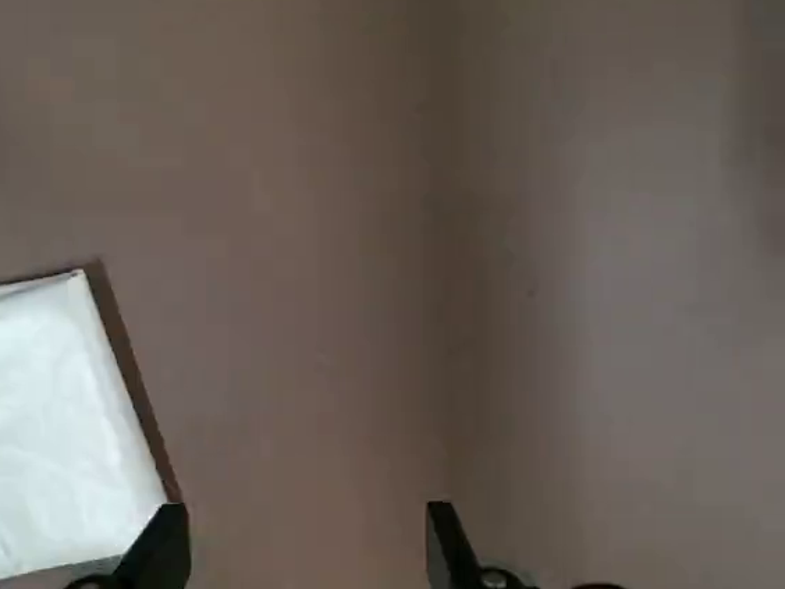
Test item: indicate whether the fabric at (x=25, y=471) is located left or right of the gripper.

Left.

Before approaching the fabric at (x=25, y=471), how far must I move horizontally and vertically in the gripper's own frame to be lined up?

26.7 centimeters left and 10.6 centimeters down.

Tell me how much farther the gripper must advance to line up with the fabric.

29.8 centimeters.

